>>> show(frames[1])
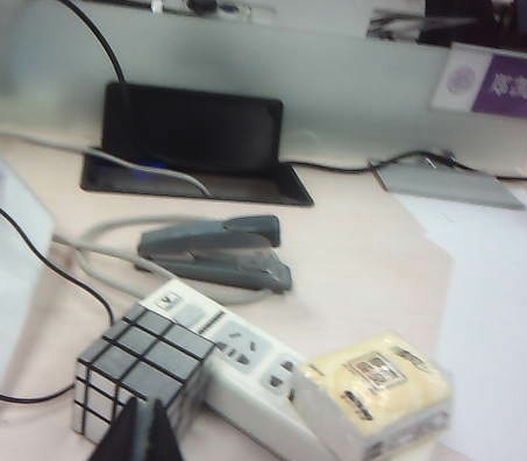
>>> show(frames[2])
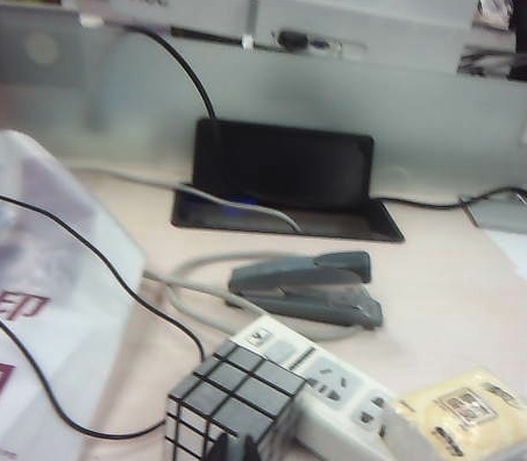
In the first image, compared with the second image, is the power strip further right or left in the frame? left
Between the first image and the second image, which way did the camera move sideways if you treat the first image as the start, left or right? left
